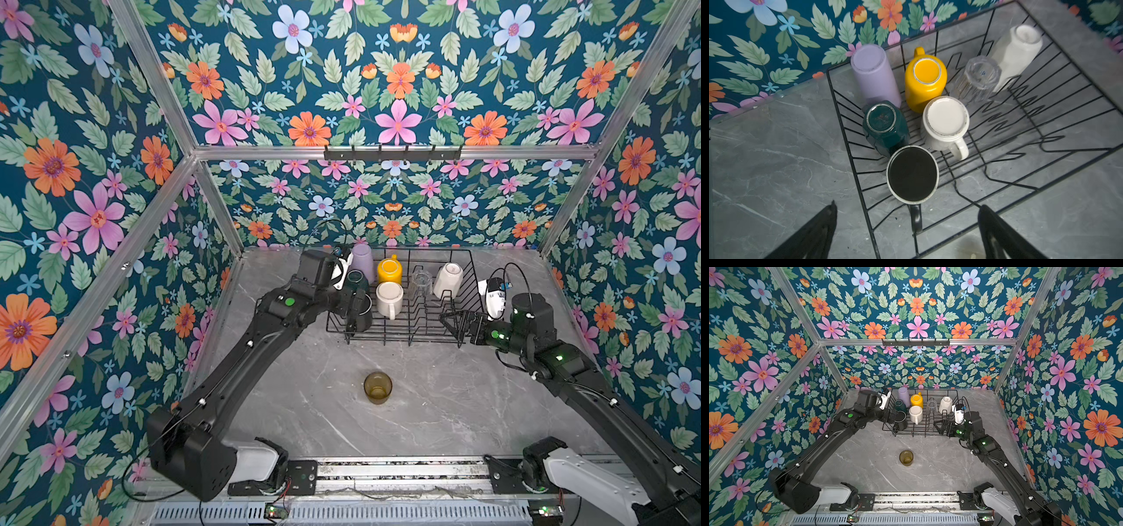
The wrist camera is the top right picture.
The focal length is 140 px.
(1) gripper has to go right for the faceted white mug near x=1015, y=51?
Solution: Yep.
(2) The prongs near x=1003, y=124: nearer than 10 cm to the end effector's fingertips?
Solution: Nope.
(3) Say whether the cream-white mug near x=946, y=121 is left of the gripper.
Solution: Nope.
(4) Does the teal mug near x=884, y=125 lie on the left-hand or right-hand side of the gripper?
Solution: Left.
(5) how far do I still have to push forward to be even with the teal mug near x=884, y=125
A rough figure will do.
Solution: About 14 cm.
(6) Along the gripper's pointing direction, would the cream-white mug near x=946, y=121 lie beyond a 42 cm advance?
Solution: Nope.
